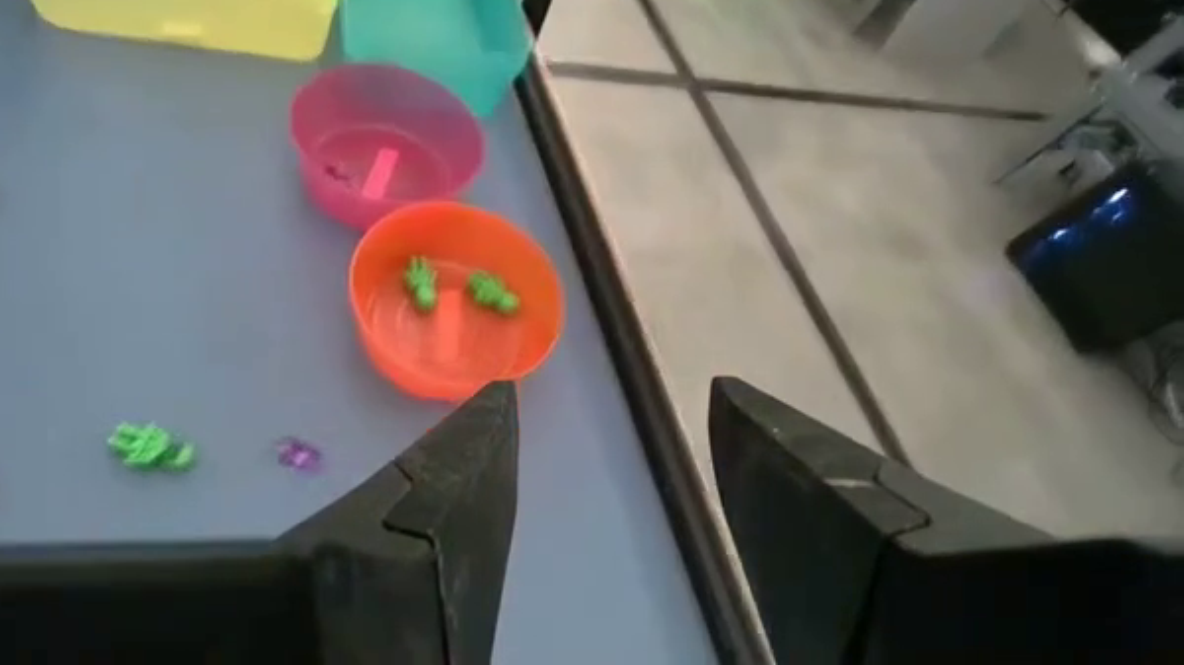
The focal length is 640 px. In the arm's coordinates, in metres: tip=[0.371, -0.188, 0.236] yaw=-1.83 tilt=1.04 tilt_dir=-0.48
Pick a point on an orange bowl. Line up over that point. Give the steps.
Orange bowl: pixel (454, 320)
Spot straight below the gripper: (393, 643)
Gap right in the picture ≈ 0.010 m
Gap up in the picture ≈ 0.173 m
Picture right, in the arm's axes = (cos(yaw), sin(yaw)) = (cos(-1.83), sin(-1.83)) = (-0.256, -0.967)
Picture up, in the arm's axes = (-sin(yaw), cos(yaw)) = (0.967, -0.256)
Move = gap right · picture right + gap up · picture up = 0.010 · (-0.256, -0.967) + 0.173 · (0.967, -0.256) = (0.165, -0.054) m
Target = tip + move = (0.371, -0.188) + (0.165, -0.054) = (0.536, -0.242) m
Length of the move = √(0.165² + (-0.054)²) = 0.174 m
Lined up to begin with (within 0.02 m)? 0.174 ≥ 0.02, so no
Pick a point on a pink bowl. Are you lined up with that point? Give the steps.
Pink bowl: pixel (385, 143)
Spot straight below the gripper: (393, 643)
Gap right in the picture ≈ -0.052 m
Gap up in the picture ≈ 0.303 m
Picture right, in the arm's axes = (cos(yaw), sin(yaw)) = (cos(-1.83), sin(-1.83)) = (-0.256, -0.967)
Picture up, in the arm's axes = (-sin(yaw), cos(yaw)) = (0.967, -0.256)
Move = gap right · picture right + gap up · picture up = -0.052 · (-0.256, -0.967) + 0.303 · (0.967, -0.256) = (0.306, -0.027) m
Target = tip + move = (0.371, -0.188) + (0.306, -0.027) = (0.677, -0.215) m
Length of the move = √(0.306² + (-0.027)²) = 0.307 m
Lined up (within 0.02 m)? 0.307 ≥ 0.02, so no
